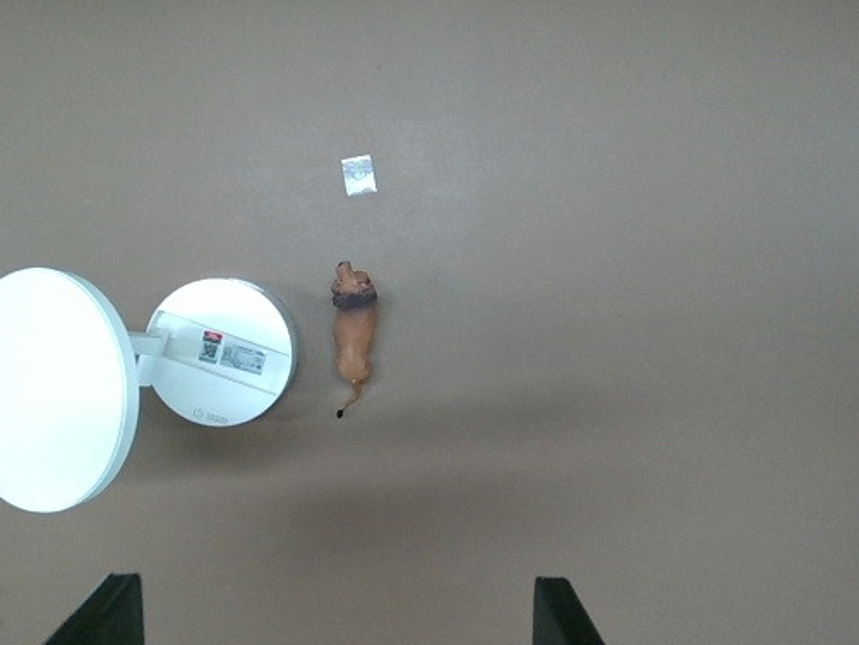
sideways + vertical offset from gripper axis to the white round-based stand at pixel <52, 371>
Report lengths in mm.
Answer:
144mm to the left, 35mm up
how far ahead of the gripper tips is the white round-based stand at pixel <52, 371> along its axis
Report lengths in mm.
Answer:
148mm
